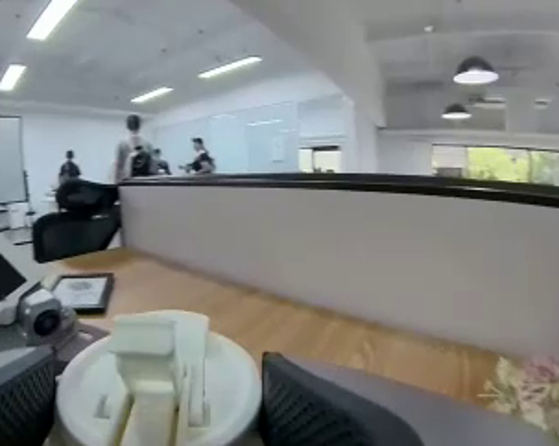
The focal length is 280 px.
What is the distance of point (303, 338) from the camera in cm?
48.2

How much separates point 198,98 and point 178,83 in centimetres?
70.6

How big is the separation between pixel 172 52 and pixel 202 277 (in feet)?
19.822

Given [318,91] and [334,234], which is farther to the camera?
[318,91]

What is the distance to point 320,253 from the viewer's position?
1.964 feet

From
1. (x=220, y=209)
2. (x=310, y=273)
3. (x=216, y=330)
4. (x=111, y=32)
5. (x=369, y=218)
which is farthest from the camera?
(x=111, y=32)

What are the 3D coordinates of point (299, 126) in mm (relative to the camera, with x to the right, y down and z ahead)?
(454, -1849, 5517)

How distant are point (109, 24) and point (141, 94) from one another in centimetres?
260.6

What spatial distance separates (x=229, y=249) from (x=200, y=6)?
15.142ft

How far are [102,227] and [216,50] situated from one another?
5318 mm

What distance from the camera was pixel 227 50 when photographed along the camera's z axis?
5.027 m

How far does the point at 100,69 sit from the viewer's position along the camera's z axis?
15.870 feet

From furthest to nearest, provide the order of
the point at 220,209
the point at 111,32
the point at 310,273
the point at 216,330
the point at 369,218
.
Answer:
the point at 111,32
the point at 220,209
the point at 310,273
the point at 369,218
the point at 216,330

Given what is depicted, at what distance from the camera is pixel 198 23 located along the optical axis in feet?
13.570

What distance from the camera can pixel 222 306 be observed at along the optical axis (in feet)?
1.865

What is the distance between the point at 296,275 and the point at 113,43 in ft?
18.621

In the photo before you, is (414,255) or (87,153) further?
(87,153)

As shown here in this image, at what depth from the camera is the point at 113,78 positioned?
543.3 cm

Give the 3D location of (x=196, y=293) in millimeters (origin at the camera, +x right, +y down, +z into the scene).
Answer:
(-182, 165, 615)

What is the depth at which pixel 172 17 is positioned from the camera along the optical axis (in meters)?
3.771

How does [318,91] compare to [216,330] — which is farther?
[318,91]

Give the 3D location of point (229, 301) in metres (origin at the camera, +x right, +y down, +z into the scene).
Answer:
(-0.101, 0.171, 0.599)

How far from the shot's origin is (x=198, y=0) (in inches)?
137.66
